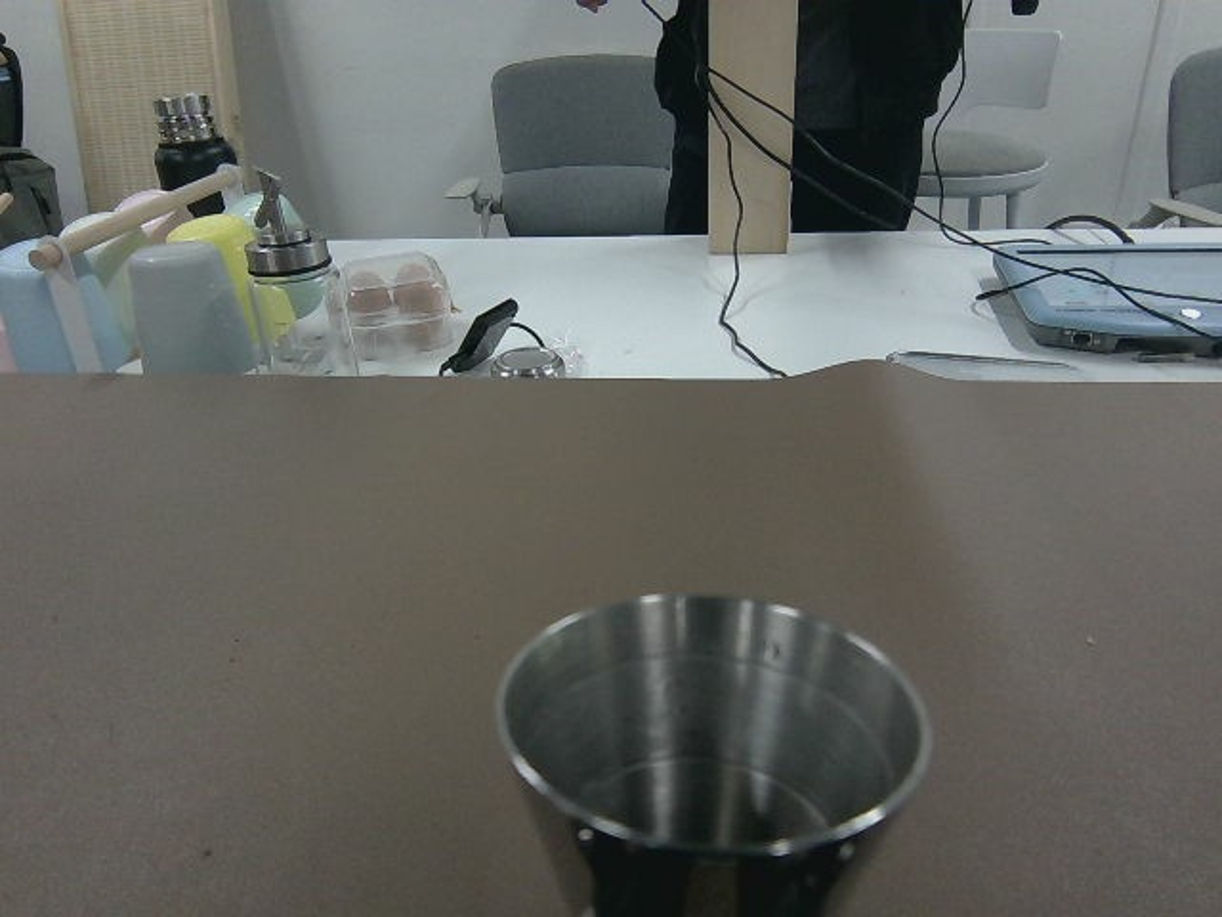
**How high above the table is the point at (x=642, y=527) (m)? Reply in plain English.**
It's 0.000m up.

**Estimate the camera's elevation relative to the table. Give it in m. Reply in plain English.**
It's 0.207m up.

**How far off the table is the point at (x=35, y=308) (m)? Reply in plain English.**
It's 0.029m up.

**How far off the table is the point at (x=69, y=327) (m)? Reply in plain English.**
Its height is 0.016m.

